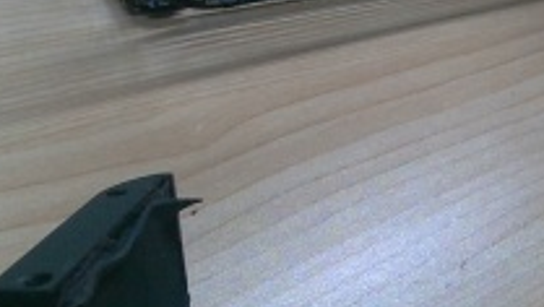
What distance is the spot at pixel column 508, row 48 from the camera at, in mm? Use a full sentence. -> The camera sees the spot at pixel column 508, row 48 at a depth of 231 millimetres.
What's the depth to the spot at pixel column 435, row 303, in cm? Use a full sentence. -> Seen from the camera, the spot at pixel column 435, row 303 lies at a depth of 15.5 centimetres.
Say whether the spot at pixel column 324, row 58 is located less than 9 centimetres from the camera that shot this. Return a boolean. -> False
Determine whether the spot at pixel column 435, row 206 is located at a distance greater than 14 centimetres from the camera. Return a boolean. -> True
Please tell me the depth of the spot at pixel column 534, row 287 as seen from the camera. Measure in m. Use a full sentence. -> Relative to the camera, the spot at pixel column 534, row 287 sits at a depth of 0.161 metres.
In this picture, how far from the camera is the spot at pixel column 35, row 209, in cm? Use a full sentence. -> The distance between the lens and the spot at pixel column 35, row 209 is 16.3 centimetres.
